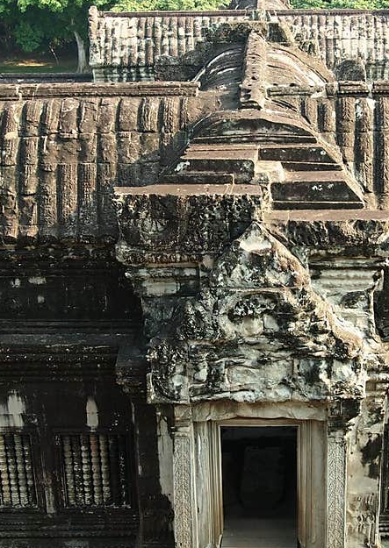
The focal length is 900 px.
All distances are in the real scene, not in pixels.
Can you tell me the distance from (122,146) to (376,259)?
3.83m

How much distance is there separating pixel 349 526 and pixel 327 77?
8027mm

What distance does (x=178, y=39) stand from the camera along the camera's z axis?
27.6 metres

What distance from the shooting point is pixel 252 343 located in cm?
902

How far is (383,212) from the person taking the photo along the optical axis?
9.36 metres

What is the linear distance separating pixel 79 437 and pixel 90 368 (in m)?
1.07

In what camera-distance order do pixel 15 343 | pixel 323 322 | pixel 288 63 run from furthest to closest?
pixel 288 63 → pixel 15 343 → pixel 323 322

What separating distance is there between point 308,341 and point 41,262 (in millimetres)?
3629

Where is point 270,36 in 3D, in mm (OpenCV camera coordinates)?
(1385, -4358, 16396)

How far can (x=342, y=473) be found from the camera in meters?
9.67

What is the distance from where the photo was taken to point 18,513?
11625 millimetres

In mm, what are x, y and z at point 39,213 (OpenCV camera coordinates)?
(-1866, -731, 10996)

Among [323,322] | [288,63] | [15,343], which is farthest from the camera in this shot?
[288,63]

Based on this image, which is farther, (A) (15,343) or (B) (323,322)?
(A) (15,343)

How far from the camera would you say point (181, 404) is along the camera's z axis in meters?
9.44

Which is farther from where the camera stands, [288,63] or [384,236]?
[288,63]

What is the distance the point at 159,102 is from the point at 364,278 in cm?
408

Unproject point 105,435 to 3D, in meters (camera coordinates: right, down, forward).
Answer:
(-1.09, 2.00, 11.22)

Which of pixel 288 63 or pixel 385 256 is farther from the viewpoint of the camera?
pixel 288 63

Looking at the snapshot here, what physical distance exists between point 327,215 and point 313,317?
112 centimetres

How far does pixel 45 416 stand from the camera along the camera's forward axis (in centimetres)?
1117

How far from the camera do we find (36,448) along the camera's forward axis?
1133 centimetres

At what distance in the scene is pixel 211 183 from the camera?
950 centimetres
